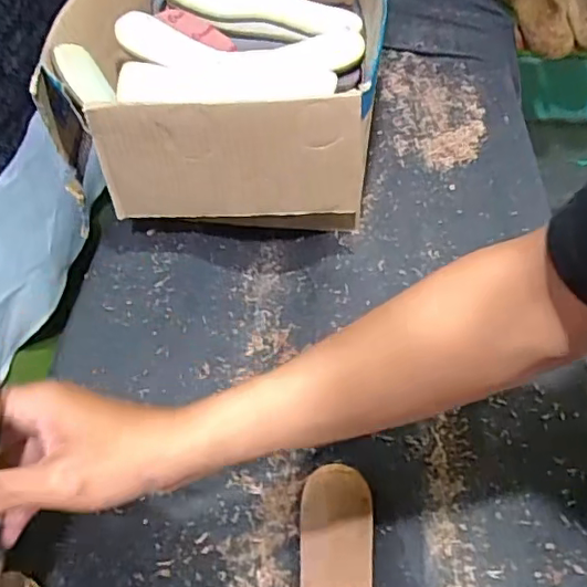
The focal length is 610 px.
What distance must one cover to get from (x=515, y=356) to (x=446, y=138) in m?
0.39

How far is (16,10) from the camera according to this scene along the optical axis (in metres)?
0.72

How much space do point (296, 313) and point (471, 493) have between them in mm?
219

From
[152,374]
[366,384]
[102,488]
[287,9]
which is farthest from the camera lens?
[287,9]

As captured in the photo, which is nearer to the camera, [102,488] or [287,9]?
[102,488]

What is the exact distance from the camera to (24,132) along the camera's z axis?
0.76m

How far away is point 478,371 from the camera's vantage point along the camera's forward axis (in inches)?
14.60

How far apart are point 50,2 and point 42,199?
265 millimetres

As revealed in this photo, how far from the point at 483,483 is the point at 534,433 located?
0.198 feet

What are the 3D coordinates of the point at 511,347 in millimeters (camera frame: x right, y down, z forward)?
(127, 31, 365)

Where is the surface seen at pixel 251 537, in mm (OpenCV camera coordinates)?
(-32, 186, 483)

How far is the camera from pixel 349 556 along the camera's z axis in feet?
1.46

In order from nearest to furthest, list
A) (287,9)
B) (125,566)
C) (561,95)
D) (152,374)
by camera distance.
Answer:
1. (125,566)
2. (152,374)
3. (287,9)
4. (561,95)

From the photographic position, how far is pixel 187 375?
55.5 centimetres

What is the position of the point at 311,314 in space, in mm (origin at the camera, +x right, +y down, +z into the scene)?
(17, 19, 590)

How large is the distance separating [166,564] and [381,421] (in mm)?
213

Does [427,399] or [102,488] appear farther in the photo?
[427,399]

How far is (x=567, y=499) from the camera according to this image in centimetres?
47.7

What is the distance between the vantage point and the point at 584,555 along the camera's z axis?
17.88 inches

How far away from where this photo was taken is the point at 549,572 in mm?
450

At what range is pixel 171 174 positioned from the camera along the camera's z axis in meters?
0.54

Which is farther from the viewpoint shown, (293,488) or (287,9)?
(287,9)

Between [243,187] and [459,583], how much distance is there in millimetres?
352
